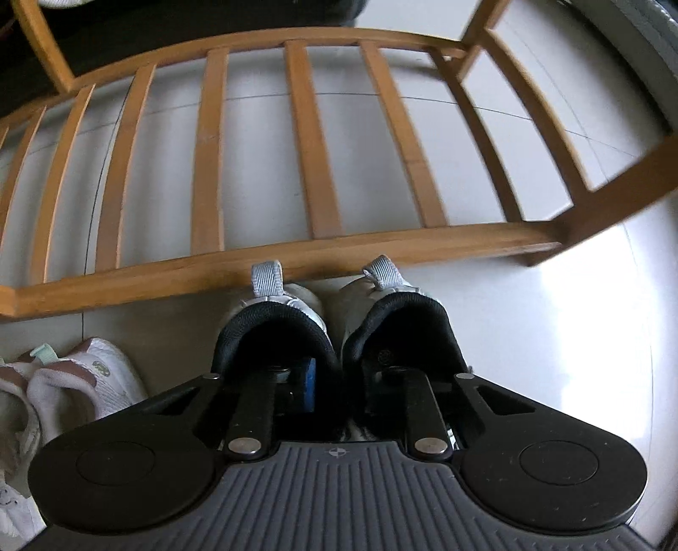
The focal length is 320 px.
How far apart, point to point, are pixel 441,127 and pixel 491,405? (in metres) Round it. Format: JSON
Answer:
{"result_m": 0.24}
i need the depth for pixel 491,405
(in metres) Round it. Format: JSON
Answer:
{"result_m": 0.08}
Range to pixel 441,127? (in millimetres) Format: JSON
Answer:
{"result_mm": 247}
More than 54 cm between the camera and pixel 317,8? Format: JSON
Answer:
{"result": false}
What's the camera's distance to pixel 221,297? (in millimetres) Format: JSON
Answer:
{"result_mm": 191}
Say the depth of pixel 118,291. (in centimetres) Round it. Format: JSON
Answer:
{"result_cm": 13}
